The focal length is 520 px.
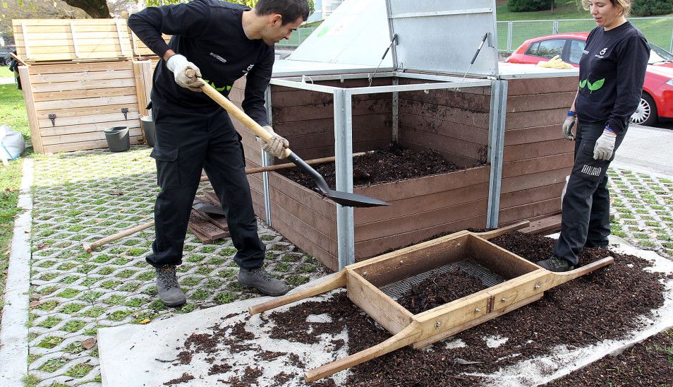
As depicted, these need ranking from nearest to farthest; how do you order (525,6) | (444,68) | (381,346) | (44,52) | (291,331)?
1. (381,346)
2. (291,331)
3. (444,68)
4. (44,52)
5. (525,6)

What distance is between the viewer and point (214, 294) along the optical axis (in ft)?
11.8

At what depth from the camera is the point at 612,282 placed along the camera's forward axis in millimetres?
3277

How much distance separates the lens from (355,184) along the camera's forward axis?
411cm

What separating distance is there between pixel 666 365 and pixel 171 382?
99.1 inches

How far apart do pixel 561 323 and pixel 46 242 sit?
4.10 metres

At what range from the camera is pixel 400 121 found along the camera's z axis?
5.25 m

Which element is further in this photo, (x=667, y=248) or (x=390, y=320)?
(x=667, y=248)

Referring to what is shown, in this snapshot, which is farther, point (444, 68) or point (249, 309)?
point (444, 68)

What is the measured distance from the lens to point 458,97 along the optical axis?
4265 mm

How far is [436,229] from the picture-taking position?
12.9 feet

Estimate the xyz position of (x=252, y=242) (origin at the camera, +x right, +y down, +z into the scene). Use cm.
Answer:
(-56, 33, 354)

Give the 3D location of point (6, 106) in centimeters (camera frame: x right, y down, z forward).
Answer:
(-804, -211, 1313)

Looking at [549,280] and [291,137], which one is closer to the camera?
[549,280]

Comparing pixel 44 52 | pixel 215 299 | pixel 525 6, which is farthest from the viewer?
pixel 525 6

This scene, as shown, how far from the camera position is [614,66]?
312 centimetres

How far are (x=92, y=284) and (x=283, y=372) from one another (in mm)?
1908

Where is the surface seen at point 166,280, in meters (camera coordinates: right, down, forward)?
(-1.12, 0.58, 3.51)

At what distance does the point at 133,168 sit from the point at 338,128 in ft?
15.1

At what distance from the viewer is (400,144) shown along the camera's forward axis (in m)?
5.29

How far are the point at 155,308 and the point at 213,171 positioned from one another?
3.18 feet

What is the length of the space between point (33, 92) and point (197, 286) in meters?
5.68

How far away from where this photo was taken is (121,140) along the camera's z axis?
316 inches
